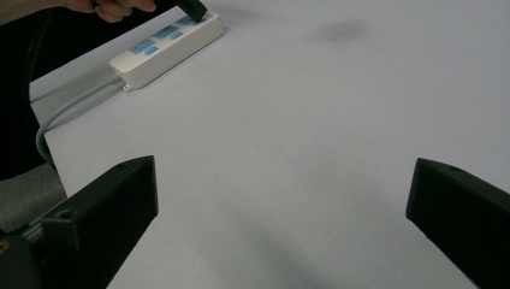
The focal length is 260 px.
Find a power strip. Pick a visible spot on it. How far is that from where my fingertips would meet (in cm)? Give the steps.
Where the fingertips would meet: at (275, 159), depth ≈ 11.2 cm
Power strip: at (161, 51), depth ≈ 34.3 cm
Forward = object depth − fingertip depth = 34.3 − 11.2 = 23.1 cm
Right of the fingertips ≈ -13.1 cm
Down from the fingertips ≈ -12.9 cm
Distance = √(forward² + right² + down²) = √(23.1² + (-13.1)² + (-12.9)²) = 29.5 cm
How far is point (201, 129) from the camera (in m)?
0.258
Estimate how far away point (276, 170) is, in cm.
20.2
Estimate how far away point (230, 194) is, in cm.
19.9
